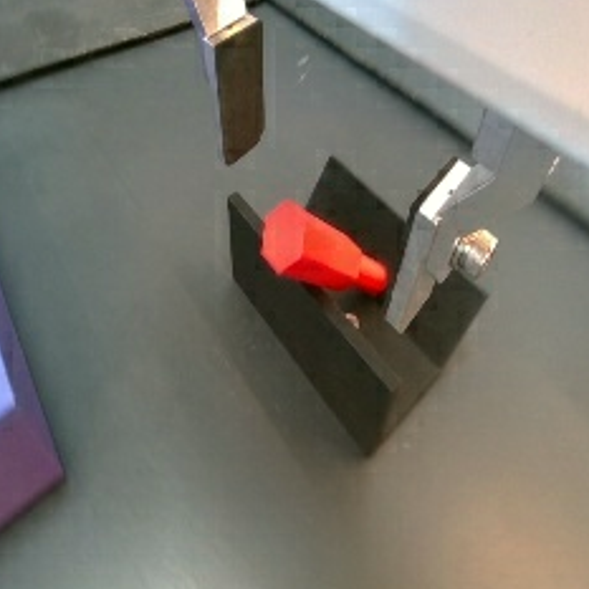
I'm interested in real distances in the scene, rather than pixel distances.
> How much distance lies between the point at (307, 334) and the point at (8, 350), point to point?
0.137 m
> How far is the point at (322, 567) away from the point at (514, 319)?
0.170 m
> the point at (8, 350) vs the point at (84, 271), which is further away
the point at (84, 271)
